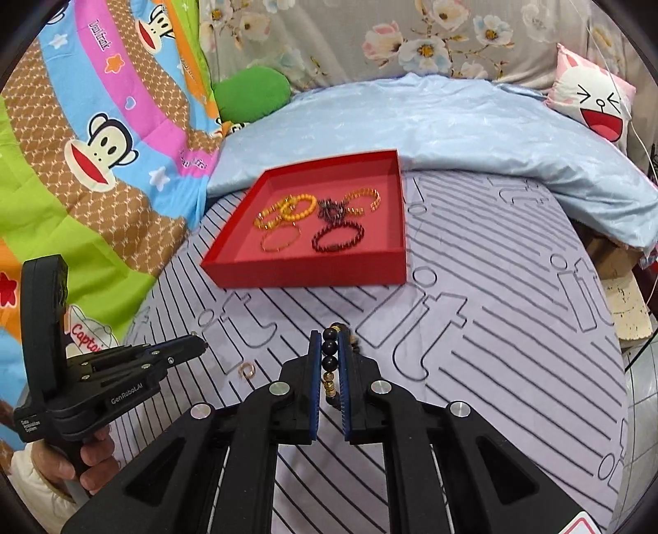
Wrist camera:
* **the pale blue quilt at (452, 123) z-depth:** 17.3 inches
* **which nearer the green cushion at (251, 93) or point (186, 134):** point (186, 134)
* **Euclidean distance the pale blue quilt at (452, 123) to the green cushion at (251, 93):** 32.2 inches
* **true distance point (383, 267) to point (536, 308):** 6.5 inches
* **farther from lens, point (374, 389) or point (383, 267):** point (383, 267)
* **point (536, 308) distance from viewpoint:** 7.4 inches
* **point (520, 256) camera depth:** 9.1 inches
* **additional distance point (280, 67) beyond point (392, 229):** 21.1 inches
